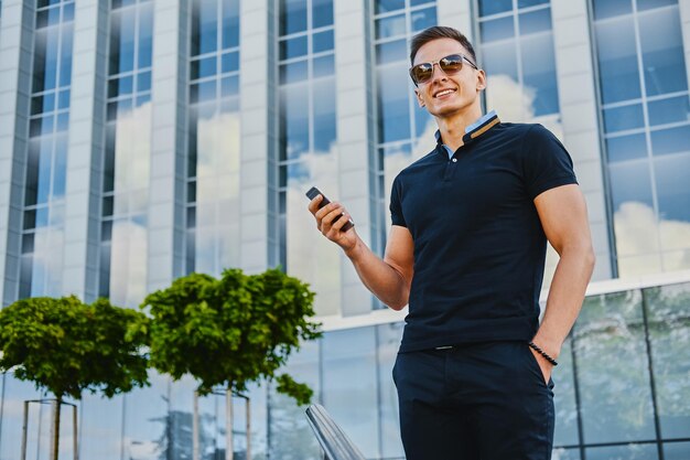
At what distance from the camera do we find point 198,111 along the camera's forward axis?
26.3 meters

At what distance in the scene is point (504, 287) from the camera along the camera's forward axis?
225cm

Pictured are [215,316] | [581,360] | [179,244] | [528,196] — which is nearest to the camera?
[528,196]

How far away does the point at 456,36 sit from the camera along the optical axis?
2.66 m

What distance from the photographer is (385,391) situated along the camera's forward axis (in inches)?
902

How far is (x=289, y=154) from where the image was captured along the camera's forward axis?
982 inches

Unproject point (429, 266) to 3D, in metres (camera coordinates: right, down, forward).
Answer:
(0.22, 0.10, 2.38)

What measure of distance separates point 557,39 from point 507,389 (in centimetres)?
2080

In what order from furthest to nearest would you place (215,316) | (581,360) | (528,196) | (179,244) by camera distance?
(179,244) > (581,360) > (215,316) > (528,196)

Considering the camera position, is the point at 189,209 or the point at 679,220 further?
the point at 189,209

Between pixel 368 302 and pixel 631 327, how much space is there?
643 centimetres

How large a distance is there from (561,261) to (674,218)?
1893 centimetres

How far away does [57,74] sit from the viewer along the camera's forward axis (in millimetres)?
28547

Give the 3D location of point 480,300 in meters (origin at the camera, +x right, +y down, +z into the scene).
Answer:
(0.34, 0.18, 2.24)

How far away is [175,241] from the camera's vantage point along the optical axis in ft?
82.7

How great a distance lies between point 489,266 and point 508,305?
11 centimetres

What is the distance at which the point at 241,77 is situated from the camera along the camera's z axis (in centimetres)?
2536

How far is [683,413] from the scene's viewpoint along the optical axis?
63.7 feet

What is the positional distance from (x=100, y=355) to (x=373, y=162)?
853cm

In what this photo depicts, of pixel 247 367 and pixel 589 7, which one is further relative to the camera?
pixel 589 7

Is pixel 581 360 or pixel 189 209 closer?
pixel 581 360

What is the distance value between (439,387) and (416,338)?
16 centimetres

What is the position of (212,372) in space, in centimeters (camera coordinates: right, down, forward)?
(-258, 276, 1745)
